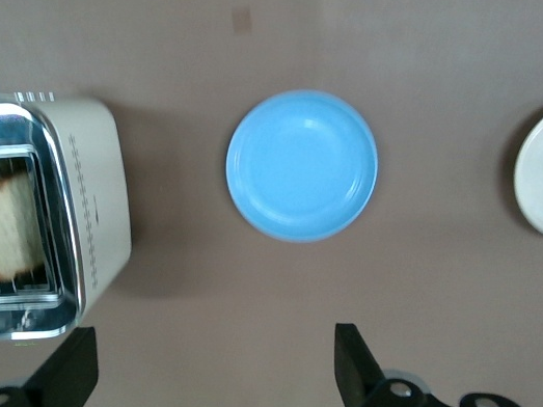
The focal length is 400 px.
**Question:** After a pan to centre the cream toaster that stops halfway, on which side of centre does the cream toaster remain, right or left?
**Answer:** left

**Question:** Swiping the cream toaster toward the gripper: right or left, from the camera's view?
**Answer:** right

